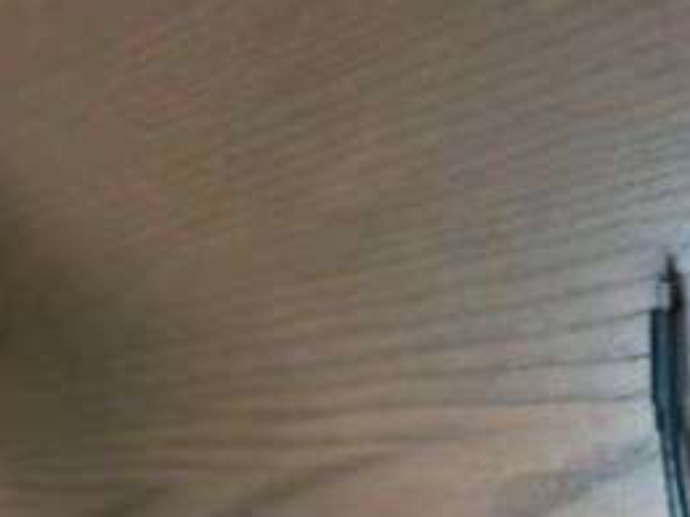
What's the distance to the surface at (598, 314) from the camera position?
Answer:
The camera is 206 millimetres from the surface at (598, 314).
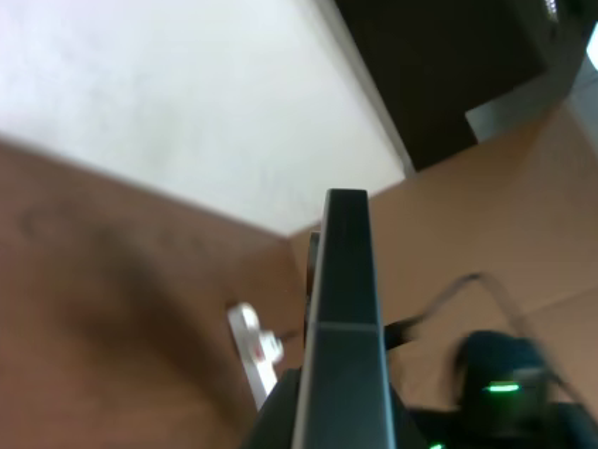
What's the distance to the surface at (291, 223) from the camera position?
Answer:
The camera is 1150 millimetres from the surface at (291, 223).
